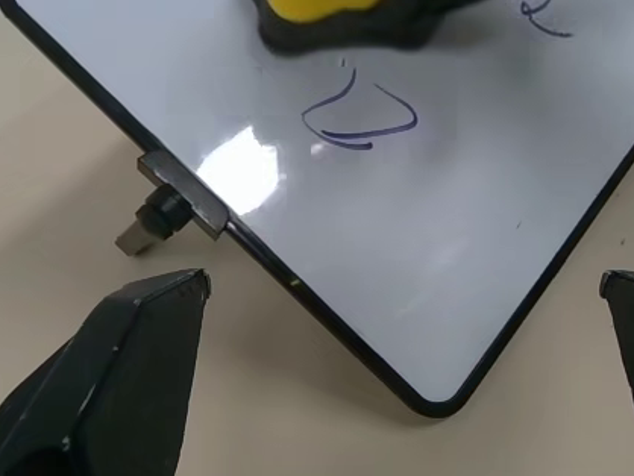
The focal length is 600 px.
The small black knob at [155, 219] is at a depth of 0.178 meters.
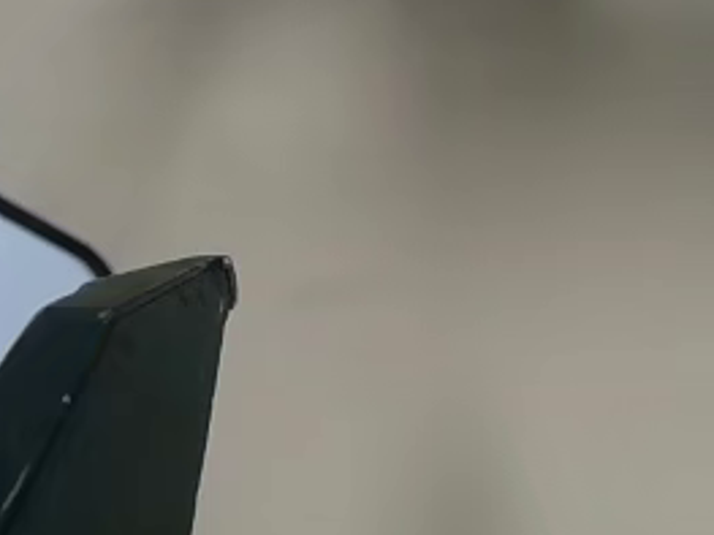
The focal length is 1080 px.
The point at [204, 327] is at a depth of 0.098 meters.
